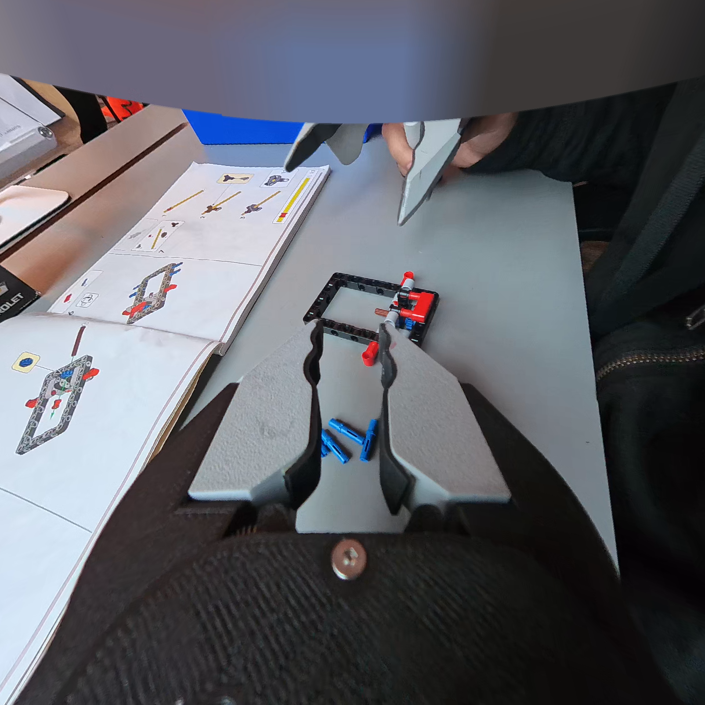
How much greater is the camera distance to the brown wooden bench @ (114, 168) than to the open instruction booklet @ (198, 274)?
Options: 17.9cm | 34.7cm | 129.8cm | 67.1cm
17.9cm

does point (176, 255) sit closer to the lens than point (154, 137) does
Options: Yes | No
Yes

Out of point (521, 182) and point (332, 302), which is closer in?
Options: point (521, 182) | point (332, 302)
point (332, 302)

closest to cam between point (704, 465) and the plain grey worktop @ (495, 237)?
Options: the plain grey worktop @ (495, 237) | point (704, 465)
point (704, 465)

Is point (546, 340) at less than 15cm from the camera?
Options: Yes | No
No

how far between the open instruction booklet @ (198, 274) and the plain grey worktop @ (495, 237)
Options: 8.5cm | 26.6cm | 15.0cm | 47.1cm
26.6cm

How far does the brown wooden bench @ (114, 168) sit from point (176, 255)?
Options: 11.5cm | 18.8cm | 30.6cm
30.6cm

